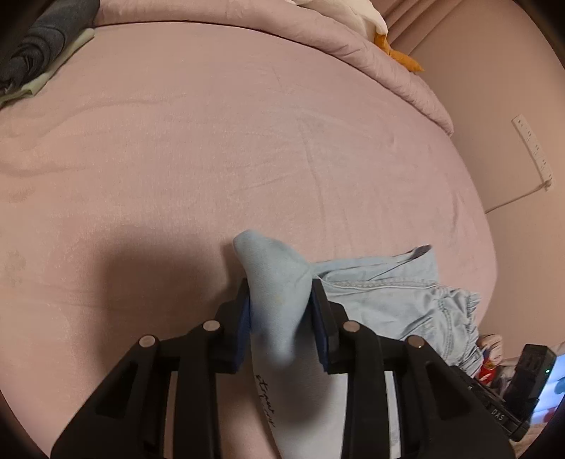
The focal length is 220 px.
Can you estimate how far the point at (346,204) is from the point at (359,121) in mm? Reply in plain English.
Measured point to point, the point at (359,121) and the point at (346,204) are 173 mm apart.
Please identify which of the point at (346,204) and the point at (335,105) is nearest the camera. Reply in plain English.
Of the point at (346,204) and the point at (335,105), the shallower in depth is the point at (346,204).
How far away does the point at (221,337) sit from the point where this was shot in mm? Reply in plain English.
Along the camera's viewing axis, the point at (221,337) is 72 mm out.
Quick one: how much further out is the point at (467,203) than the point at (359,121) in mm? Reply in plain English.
Relative to the camera, the point at (467,203) is deeper than the point at (359,121) by 149 mm.
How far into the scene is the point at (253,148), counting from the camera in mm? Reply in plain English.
Looking through the camera, the point at (253,148) is about 171 mm away.
